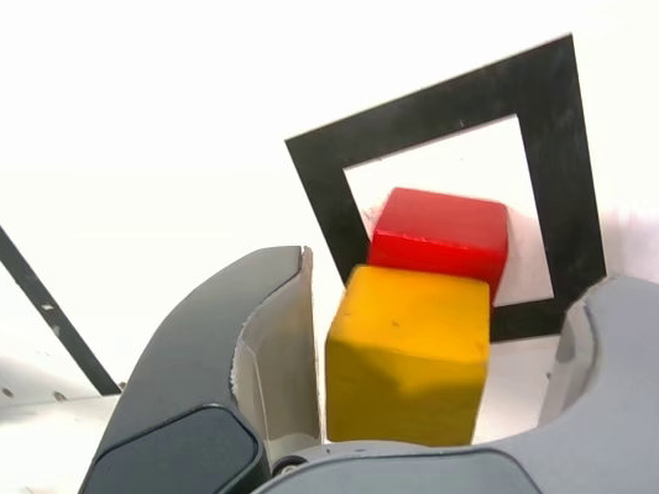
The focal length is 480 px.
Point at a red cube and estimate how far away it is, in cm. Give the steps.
Position in the image: (442, 235)
Edges: (378, 216), (507, 256)
Span in pixels = √((507 - 378)² + (256 - 216)²) = 135 px
Real span ≈ 4.1 cm
Depth = focal length × real span / span in pixels = 480 × 4.1 / 135 = 14.6 cm
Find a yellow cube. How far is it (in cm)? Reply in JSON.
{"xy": [407, 360], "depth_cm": 11.7}
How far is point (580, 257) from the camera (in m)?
0.17
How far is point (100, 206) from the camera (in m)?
0.23
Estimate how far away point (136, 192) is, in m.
0.21
